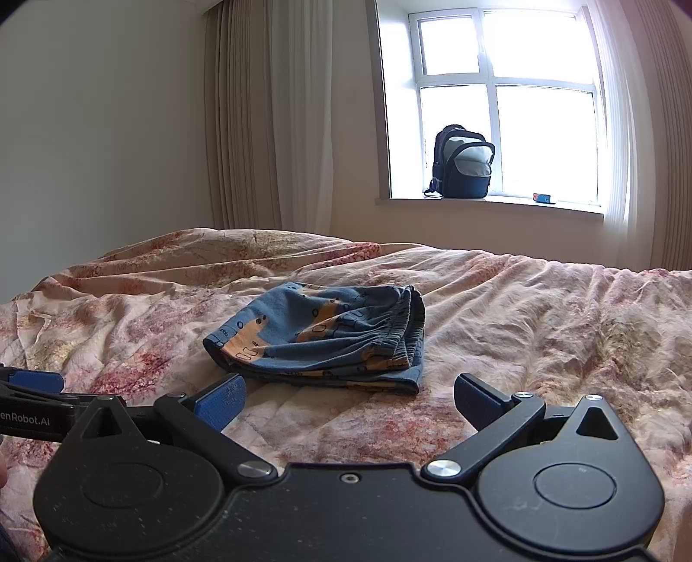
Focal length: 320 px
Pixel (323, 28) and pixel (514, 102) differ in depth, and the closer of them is pixel (323, 28).
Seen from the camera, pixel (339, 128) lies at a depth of 175 centimetres.
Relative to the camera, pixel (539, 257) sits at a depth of 147 centimetres.
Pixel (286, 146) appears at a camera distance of 187 centimetres.
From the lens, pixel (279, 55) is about 166 centimetres away.
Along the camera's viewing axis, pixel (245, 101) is 184 centimetres out.
